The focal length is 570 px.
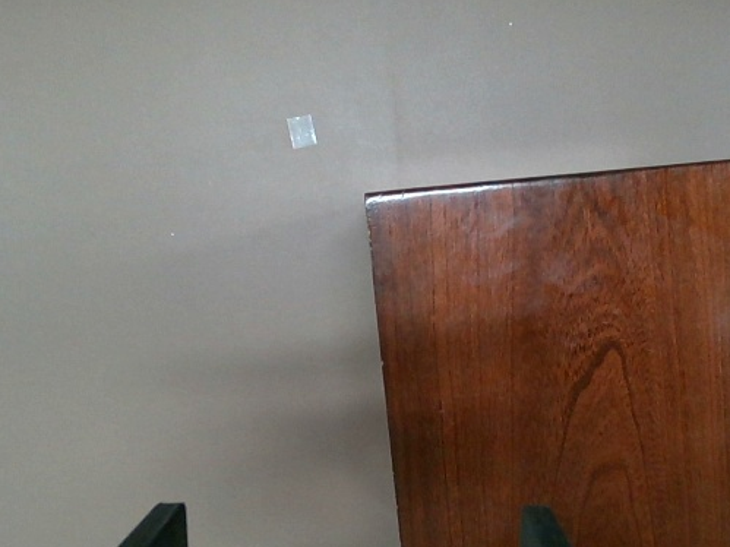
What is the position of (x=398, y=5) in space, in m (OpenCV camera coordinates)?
(0.033, -0.257, 0.556)

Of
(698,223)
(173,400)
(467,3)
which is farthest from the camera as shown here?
(173,400)

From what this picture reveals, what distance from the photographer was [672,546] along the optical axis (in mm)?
387

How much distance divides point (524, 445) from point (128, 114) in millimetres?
475

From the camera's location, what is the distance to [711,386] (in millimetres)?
376

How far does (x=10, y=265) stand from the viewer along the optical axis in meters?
0.586

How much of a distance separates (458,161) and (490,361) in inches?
10.14

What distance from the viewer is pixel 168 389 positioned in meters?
0.597

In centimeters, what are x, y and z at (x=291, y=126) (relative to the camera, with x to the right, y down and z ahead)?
(-7.1, -14.4, 56.8)

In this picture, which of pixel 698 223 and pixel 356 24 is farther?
pixel 356 24

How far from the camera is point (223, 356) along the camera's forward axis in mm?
592

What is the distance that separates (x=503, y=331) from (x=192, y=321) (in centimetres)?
34.5

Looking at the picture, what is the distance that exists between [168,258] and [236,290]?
0.244ft

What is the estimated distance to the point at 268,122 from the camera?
0.568 m

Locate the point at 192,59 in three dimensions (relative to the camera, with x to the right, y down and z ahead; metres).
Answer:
(-0.166, -0.206, 0.564)

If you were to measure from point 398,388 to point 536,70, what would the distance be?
0.361 m

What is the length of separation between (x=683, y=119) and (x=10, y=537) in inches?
32.89

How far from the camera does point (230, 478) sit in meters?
0.605

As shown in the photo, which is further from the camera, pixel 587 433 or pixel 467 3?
pixel 467 3

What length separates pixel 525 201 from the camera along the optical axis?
365 millimetres

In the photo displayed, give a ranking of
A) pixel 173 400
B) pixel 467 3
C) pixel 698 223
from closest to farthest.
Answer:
pixel 698 223
pixel 467 3
pixel 173 400

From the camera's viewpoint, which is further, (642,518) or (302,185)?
(302,185)

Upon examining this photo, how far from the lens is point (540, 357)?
0.375 meters
